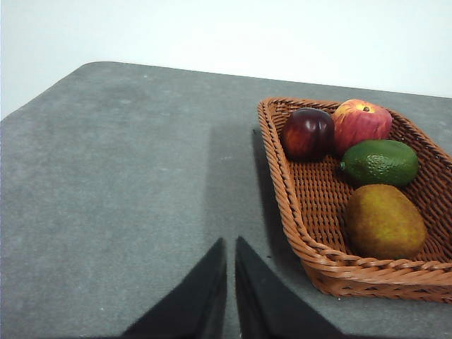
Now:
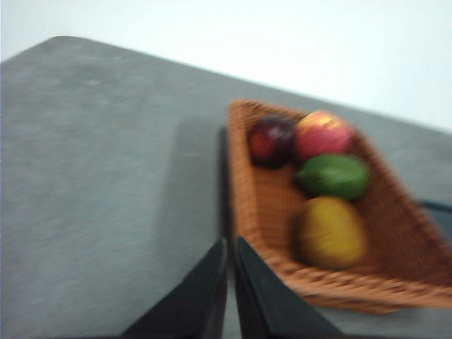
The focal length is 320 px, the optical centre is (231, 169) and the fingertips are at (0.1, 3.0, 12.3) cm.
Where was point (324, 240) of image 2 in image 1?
[379, 229]
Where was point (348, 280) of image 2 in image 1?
[411, 268]
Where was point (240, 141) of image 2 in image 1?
[273, 139]
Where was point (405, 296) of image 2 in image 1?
out of view
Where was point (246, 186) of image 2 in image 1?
[285, 182]
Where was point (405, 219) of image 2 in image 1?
out of view
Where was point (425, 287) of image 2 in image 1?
out of view
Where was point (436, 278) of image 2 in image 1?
out of view
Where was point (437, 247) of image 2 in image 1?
out of view
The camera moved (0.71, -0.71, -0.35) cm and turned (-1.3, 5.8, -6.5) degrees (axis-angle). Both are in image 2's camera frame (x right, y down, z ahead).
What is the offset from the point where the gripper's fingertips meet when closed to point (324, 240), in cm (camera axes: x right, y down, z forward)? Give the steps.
Match in image 1: (379, 229)
Lens distortion: small
Corrected for the turn = (379, 229) rotated by (1.3, -5.8, 6.5) degrees = (334, 233)
Disparity in x = 334 - 324 = 10 px
Pixels from centre = 334 - 231 = 103 px
Depth = (focal length · move right - pixels from centre · move ahead) / disparity = (320 · 0.71 - 103 · (-0.35)) / 10 = (227.2 - (-36.05)) / 10 = 263.25 / 10 = 26.3 cm
Right of the camera = (x - centre x) · depth / focal length = (324 - 231) · 26.3 / 320 = 7.6 cm
Down from the camera = (y - centre y) · depth / focal length = (240 - 169) · 26.3 / 320 = 5.8 cm
From the fingertips = (right, down, depth) - fingertips = (7.6, 5.8, 26.3) - (0.1, 3.0, 12.3) = (7.5, 2.8, 14.0) cm
Would the fingertips close on that exact spot? no
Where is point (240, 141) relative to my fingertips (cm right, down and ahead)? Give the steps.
Match in image 1: (273, 139)
Lens distortion: small
Corrected for the turn = (273, 139) rotated by (1.3, -5.8, 6.5) degrees = (244, 135)
Disparity in y = 135 - 141 = -6 px, too small to triangulate
Depth by eye ≈ 34.6 cm
Right of the camera = (x - centre x) · depth / focal length = (240 - 231) · 34.6 / 320 = 1.0 cm
Down from the camera = (y - centre y) · depth / focal length = (141 - 169) · 34.6 / 320 = -3.0 cm
From the fingertips = (right, down, depth) - fingertips = (1.0, -3.0, 34.6) - (0.1, 3.0, 12.3) = (0.9, -6.0, 22.3) cm
Would the fingertips close on that exact spot? no
